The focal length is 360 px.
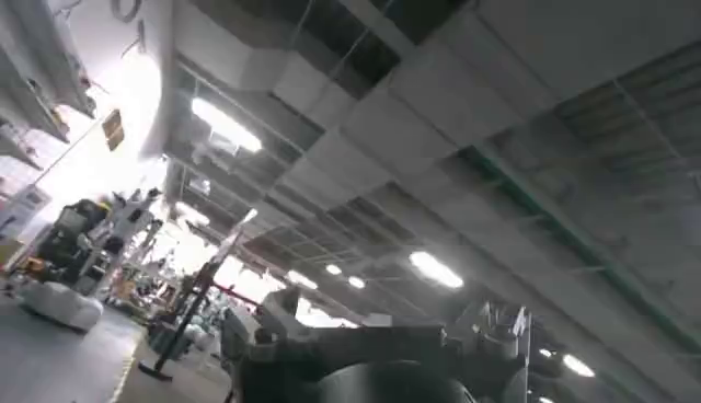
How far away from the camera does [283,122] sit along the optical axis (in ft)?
18.10

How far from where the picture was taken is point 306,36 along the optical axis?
14.816 feet

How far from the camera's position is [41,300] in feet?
11.01

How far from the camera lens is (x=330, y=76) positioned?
4.53 m

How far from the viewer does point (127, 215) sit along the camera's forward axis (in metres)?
3.93

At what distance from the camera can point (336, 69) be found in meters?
4.55

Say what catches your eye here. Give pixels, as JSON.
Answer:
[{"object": "ceiling", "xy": [439, 142]}]

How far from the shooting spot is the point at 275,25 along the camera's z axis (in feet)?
14.49

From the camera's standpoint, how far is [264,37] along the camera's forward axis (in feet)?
14.26
